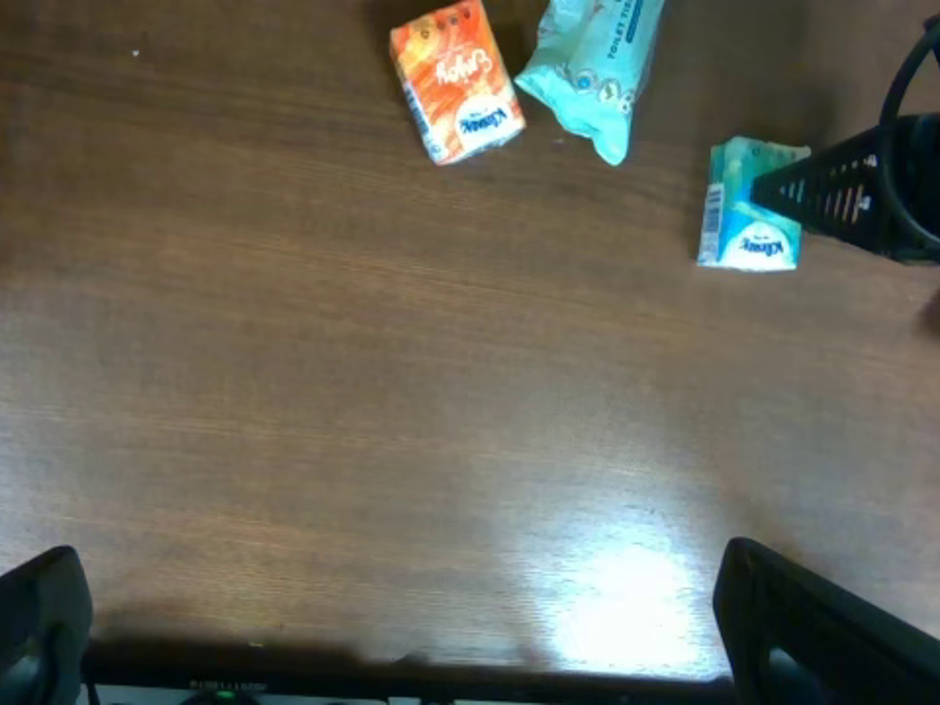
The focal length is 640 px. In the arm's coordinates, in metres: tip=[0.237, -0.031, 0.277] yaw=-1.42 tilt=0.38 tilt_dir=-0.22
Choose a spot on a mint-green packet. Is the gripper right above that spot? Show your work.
Mint-green packet: pixel (751, 237)
Where the gripper would land: (333, 361)
Offset right in the picture ≈ 0.246 m
Offset up in the picture ≈ 0.077 m
Picture right, in the arm's axes = (cos(yaw), sin(yaw)) = (cos(-1.42), sin(-1.42)) = (0.150, -0.989)
Picture up, in the arm's axes = (-sin(yaw), cos(yaw)) = (0.989, 0.150)
Move = offset right × picture right + offset up × picture up = 0.246 × (0.150, -0.989) + 0.077 × (0.989, 0.150) = (0.113, -0.232) m
Target = tip + move = (0.237, -0.031) + (0.113, -0.232) = (0.350, -0.263) m
Length of the move = √(0.113² + (-0.232)²) = 0.258 m
Lined up (within 0.02 m)? 0.258 ≥ 0.02, so no
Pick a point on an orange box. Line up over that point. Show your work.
Orange box: pixel (447, 57)
Where the gripper would land: (333, 361)
Offset right in the picture ≈ 0.059 m
Offset up in the picture ≈ 0.168 m
Picture right, in the arm's axes = (cos(yaw), sin(yaw)) = (cos(-1.42), sin(-1.42)) = (0.150, -0.989)
Picture up, in the arm's axes = (-sin(yaw), cos(yaw)) = (0.989, 0.150)
Move = offset right × picture right + offset up × picture up = 0.059 × (0.150, -0.989) + 0.168 × (0.989, 0.150) = (0.175, -0.033) m
Target = tip + move = (0.237, -0.031) + (0.175, -0.033) = (0.412, -0.064) m
Length of the move = √(0.175² + (-0.033)²) = 0.178 m
Already lined up (within 0.02 m)? 0.178 ≥ 0.02, so no
